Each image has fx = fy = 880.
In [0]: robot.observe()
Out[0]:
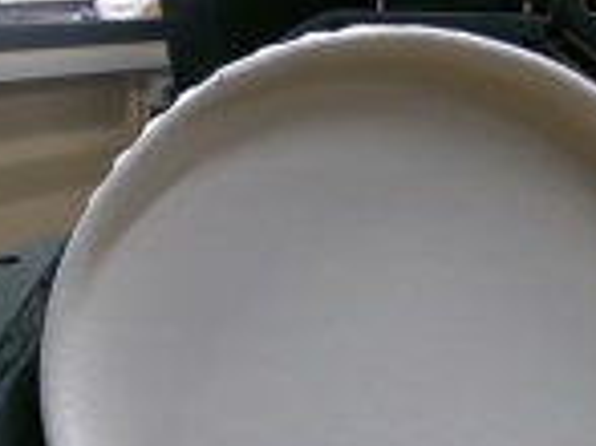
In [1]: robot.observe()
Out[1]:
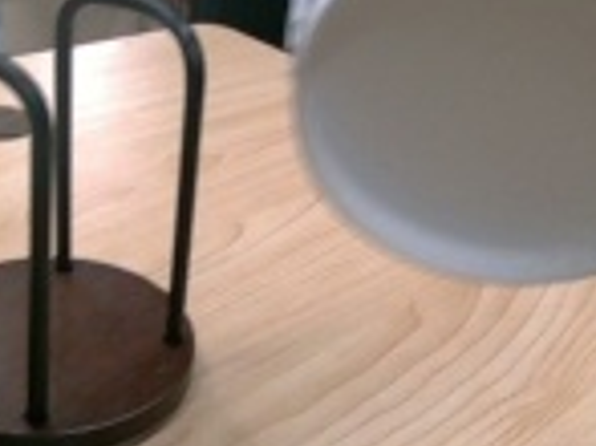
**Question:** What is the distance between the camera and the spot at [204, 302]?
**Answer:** The spot at [204, 302] lies at roughly 37.5 centimeters from the camera.

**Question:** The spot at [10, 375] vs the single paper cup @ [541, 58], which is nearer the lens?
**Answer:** Between the spot at [10, 375] and the single paper cup @ [541, 58], the one more in the foreground is the single paper cup @ [541, 58].

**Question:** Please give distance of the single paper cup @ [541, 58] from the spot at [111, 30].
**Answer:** The single paper cup @ [541, 58] and the spot at [111, 30] are 201.6 centimeters apart.

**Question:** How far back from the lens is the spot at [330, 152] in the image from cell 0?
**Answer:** The distance between the camera and the spot at [330, 152] in the image from cell 0 comes out to 8.8 centimeters.

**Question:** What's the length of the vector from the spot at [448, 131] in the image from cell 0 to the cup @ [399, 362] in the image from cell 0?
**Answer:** Measured in 3D, the distance from the spot at [448, 131] in the image from cell 0 to the cup @ [399, 362] in the image from cell 0 is 2.3 centimeters.

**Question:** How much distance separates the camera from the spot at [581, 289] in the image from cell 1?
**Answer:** The distance between the camera and the spot at [581, 289] in the image from cell 1 comes out to 43.5 centimeters.

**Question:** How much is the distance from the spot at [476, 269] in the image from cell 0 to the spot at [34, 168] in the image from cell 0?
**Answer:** Straight-line distance, the spot at [476, 269] in the image from cell 0 to the spot at [34, 168] in the image from cell 0: 179.7 centimeters.

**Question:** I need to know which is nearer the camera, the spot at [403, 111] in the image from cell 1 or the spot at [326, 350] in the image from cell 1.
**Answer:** From the camera's viewpoint, the closer of the spot at [403, 111] in the image from cell 1 and the spot at [326, 350] in the image from cell 1 is the spot at [403, 111] in the image from cell 1.

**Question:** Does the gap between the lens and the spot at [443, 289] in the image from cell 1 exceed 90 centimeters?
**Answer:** No.

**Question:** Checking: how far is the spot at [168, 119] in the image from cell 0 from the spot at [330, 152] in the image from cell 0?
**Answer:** The estimated distance from the spot at [330, 152] in the image from cell 0 to the spot at [168, 119] in the image from cell 0 is 1.6 centimeters.

